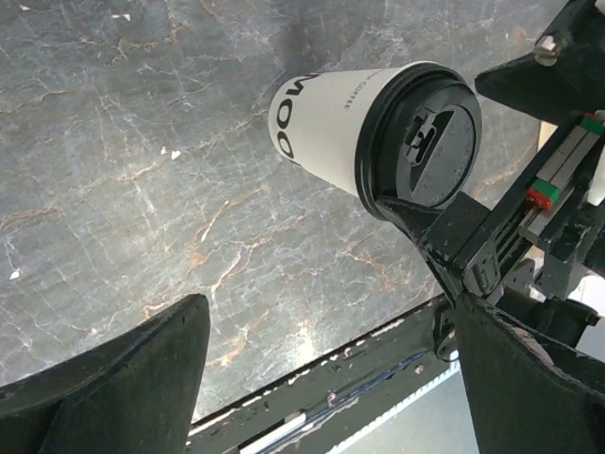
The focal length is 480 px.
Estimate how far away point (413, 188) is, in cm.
26.0
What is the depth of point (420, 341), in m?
0.542
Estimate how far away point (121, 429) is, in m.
0.087
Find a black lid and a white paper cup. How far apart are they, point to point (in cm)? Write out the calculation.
Black lid: pixel (417, 141), depth ≈ 25.0 cm
White paper cup: pixel (343, 113), depth ≈ 25.9 cm
Difference across the image ≈ 4.2 cm
Depth difference = 25.9 − 25.0 = 0.9 cm
Distance = √(difference across the image² + depth difference²) = √(4.2² + 0.9²) = 4.3 cm
